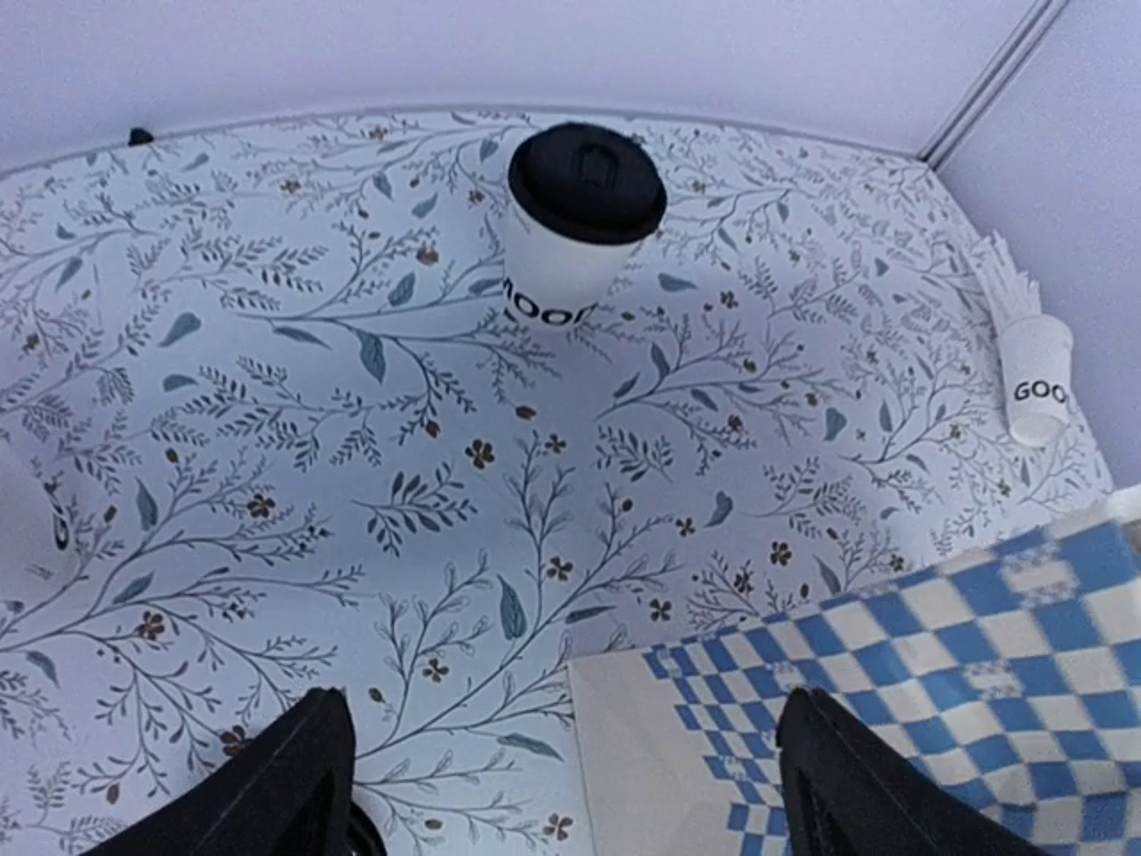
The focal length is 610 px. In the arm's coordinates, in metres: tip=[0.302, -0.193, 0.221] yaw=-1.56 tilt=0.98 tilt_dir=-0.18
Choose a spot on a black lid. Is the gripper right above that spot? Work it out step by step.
Black lid: at (583, 179)
Spot straight below the gripper: (453, 724)
Gap right in the image ~ 0.035 m
Gap up in the image ~ 0.254 m
Image right, in the arm's axes = (cos(yaw), sin(yaw)) = (cos(-1.56), sin(-1.56)) = (0.011, -1.000)
Image up, in the arm's axes = (-sin(yaw), cos(yaw)) = (1.000, 0.011)
Move = gap right * image right + gap up * image up = 0.035 * (0.011, -1.000) + 0.254 * (1.000, 0.011) = (0.254, -0.032) m
New position = tip + move = (0.302, -0.193) + (0.254, -0.032) = (0.556, -0.225) m
Distance to move = sqrt(0.254**2 + (-0.032)**2) = 0.256 m
Lined up (within 0.02 m)? 0.256 >= 0.02, so no
